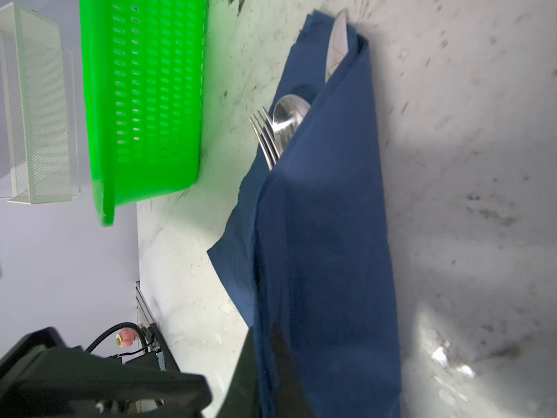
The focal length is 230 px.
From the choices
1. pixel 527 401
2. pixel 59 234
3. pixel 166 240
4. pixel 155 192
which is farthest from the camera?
pixel 59 234

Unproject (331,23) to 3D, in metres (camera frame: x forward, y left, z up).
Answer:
(0.120, -0.027, 0.089)

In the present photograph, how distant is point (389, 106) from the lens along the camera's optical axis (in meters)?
0.105

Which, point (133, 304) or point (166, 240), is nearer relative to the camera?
point (166, 240)

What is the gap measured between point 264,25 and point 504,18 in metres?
0.136

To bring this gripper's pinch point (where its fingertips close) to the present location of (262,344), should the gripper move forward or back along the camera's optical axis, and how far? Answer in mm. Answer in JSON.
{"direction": "back", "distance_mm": 18}

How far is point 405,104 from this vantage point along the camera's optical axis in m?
0.101

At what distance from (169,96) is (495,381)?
0.268 m

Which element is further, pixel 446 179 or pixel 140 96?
pixel 140 96

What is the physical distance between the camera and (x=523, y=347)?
8.3 centimetres

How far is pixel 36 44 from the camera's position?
1.254ft

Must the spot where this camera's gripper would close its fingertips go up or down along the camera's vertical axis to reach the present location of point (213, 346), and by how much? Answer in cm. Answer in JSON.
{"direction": "down", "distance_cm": 10.0}

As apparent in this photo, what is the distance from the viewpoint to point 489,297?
0.088 meters

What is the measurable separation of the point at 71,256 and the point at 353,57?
0.748m

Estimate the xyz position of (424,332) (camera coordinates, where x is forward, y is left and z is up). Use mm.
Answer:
(104, -61, -49)

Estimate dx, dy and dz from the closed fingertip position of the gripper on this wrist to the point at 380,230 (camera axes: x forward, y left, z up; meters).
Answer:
(0.008, -0.051, 0.039)

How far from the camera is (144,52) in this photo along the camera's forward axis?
0.188 meters

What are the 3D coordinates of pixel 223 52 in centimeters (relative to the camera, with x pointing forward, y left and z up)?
(21.1, 5.2, 13.6)

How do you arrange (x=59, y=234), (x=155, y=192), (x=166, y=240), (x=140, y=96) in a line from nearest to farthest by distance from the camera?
(x=140, y=96) < (x=155, y=192) < (x=166, y=240) < (x=59, y=234)

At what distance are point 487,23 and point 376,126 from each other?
0.043 meters

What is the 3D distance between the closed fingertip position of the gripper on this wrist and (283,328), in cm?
1.0

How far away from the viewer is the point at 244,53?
0.609ft

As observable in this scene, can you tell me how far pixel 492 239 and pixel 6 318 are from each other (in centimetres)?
86.3

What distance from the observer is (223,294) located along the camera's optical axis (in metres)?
0.241

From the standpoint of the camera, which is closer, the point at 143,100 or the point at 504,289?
the point at 504,289

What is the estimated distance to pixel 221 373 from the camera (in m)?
0.257

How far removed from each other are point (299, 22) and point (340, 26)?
0.121ft
